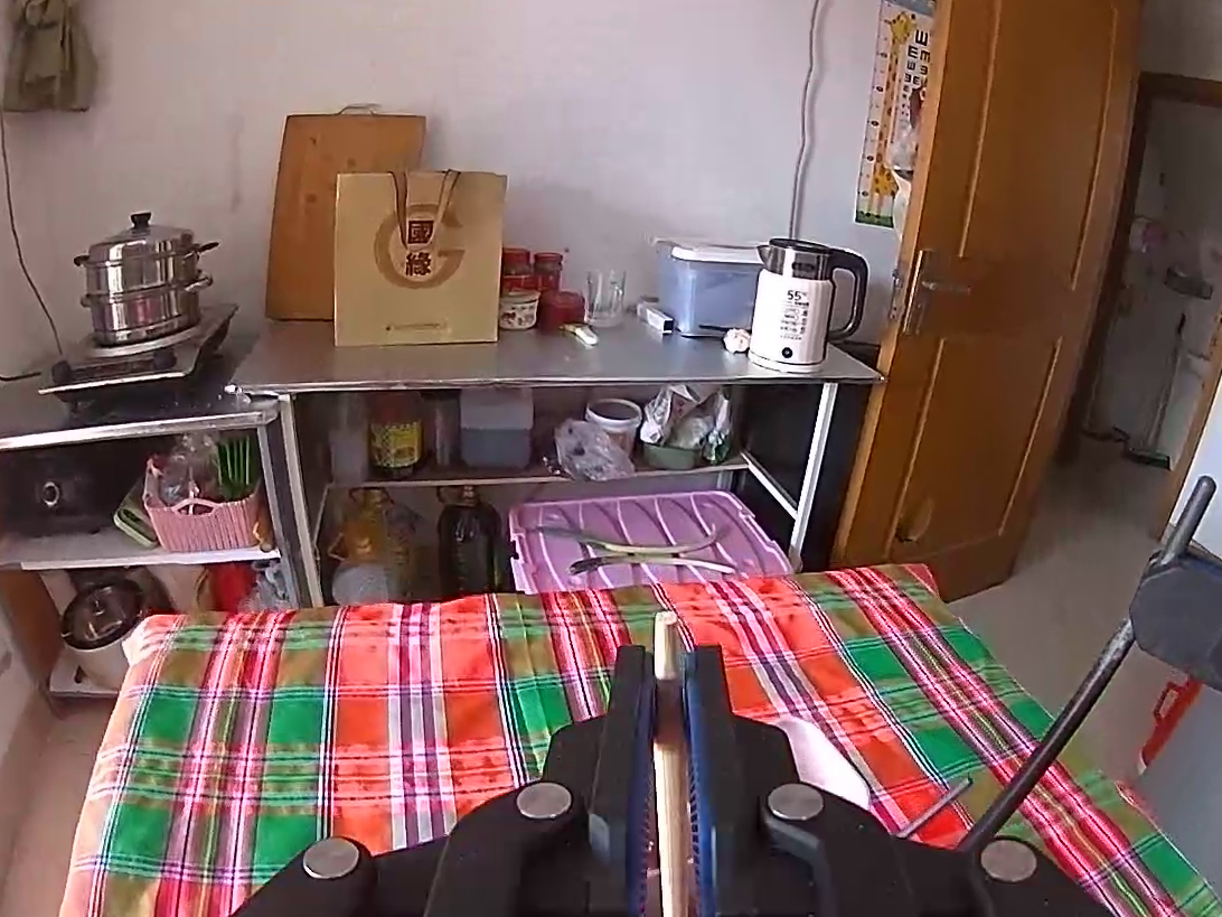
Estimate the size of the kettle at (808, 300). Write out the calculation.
Actual size ≈ 24.3 cm
Opposite edges: (803, 370), (814, 241)
Apparent size = √((814 - 803)² + (370 - 241)²) = 129 px
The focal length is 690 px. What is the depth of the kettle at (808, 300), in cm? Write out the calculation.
Distance = focal length · actual size / apparent size = 690 · 24.3 / 129 = 130.0 cm
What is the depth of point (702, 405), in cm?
160.2
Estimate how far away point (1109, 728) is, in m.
1.53
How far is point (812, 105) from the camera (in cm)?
148.8
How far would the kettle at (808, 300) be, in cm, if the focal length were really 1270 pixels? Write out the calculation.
Distance = focal length · actual size / apparent size = 1270 · 24.3 / 129 = 239.2 cm
